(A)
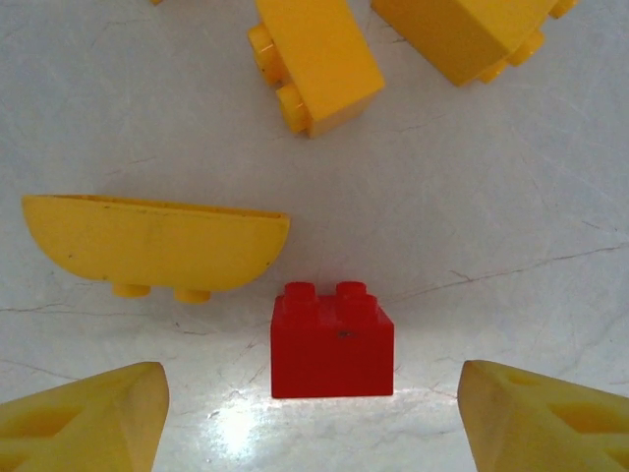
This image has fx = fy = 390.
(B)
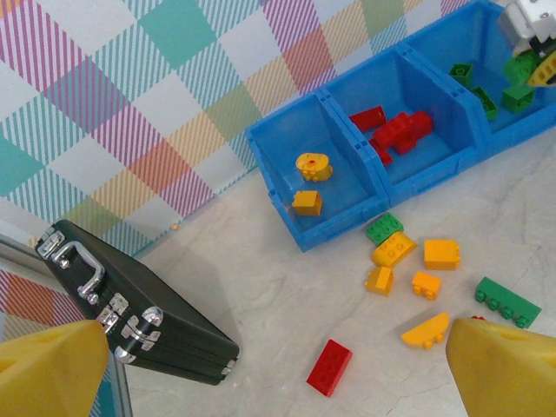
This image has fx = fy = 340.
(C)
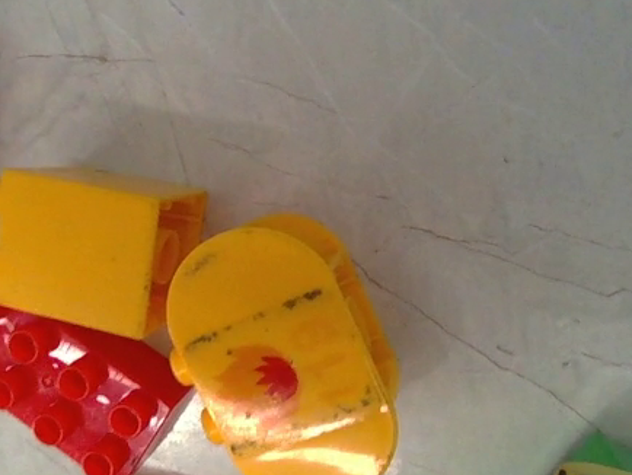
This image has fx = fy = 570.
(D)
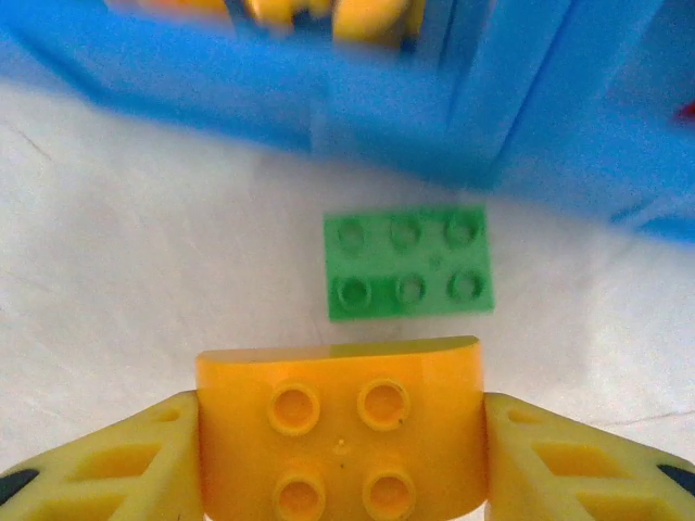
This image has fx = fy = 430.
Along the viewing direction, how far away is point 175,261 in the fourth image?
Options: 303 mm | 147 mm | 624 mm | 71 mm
147 mm
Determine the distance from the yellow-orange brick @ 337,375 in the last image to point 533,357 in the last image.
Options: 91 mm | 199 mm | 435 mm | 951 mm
91 mm
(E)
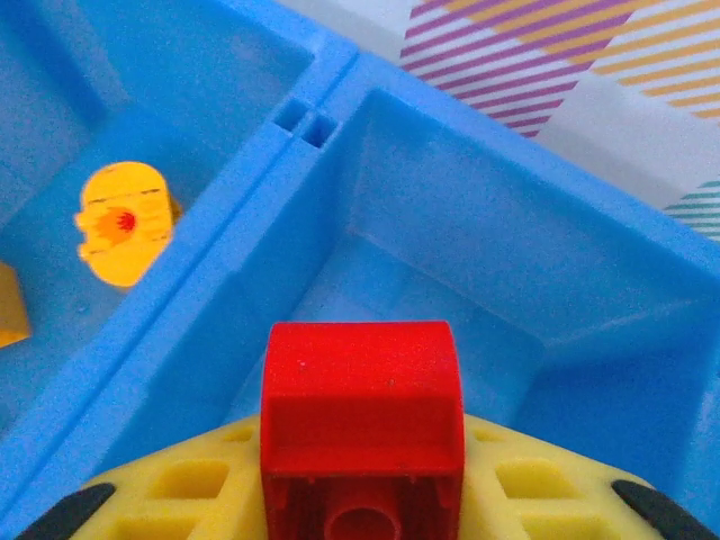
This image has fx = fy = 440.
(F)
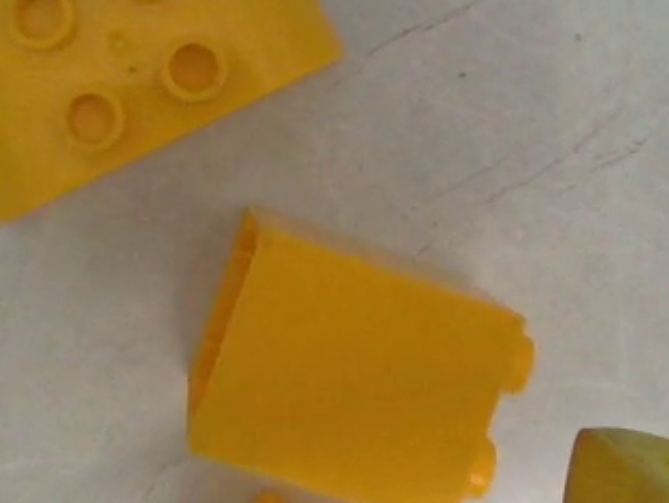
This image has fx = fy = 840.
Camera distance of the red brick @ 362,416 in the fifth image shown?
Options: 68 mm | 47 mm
68 mm
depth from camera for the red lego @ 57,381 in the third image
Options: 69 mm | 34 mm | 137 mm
137 mm
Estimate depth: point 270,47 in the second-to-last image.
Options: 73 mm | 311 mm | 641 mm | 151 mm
151 mm
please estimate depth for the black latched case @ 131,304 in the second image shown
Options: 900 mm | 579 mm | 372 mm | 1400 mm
372 mm
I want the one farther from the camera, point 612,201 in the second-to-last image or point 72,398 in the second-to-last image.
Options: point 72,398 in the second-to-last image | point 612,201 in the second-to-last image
point 612,201 in the second-to-last image
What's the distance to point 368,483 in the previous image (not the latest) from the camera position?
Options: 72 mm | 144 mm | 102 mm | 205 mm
72 mm
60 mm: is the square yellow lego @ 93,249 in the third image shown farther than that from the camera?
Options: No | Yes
Yes
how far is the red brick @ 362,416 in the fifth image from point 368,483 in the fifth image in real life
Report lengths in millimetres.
12 mm
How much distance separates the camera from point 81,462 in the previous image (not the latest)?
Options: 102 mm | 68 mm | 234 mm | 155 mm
102 mm
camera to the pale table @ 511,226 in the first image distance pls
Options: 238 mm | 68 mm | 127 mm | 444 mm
127 mm
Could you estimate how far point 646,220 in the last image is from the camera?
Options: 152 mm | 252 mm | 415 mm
152 mm
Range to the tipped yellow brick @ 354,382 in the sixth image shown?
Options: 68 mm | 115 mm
115 mm
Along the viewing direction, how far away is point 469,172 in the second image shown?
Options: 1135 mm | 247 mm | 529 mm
529 mm
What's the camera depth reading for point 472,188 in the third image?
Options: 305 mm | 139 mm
139 mm
